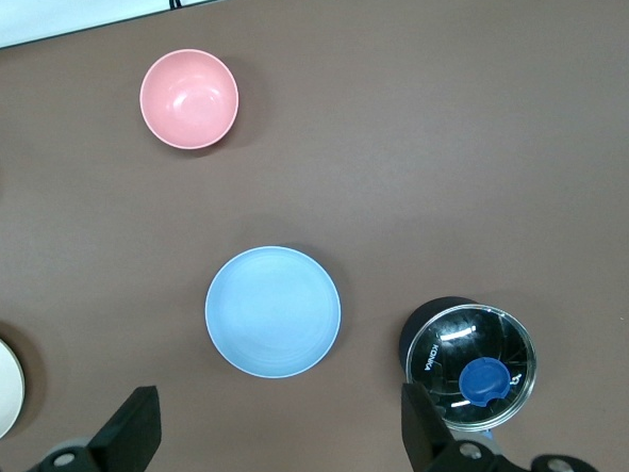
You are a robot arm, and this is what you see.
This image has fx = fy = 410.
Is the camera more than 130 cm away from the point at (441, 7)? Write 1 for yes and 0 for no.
0

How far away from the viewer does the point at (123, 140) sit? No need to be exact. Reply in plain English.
The point at (123, 140) appears at a camera distance of 61 cm.

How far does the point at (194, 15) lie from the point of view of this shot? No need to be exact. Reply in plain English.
The depth of the point at (194, 15) is 60 cm.

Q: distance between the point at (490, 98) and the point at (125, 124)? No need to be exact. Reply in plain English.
The actual distance between the point at (490, 98) and the point at (125, 124) is close to 54 cm.

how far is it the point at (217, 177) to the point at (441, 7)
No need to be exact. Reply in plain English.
A straight line from the point at (217, 177) to the point at (441, 7) would be 41 cm long.

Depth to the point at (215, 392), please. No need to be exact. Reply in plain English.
The photo places the point at (215, 392) at a depth of 63 cm.

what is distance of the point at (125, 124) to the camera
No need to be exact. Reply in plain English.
By my estimate, the point at (125, 124) is 61 cm from the camera.

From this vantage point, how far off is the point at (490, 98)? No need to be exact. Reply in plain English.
The point at (490, 98) lies at roughly 60 cm from the camera.

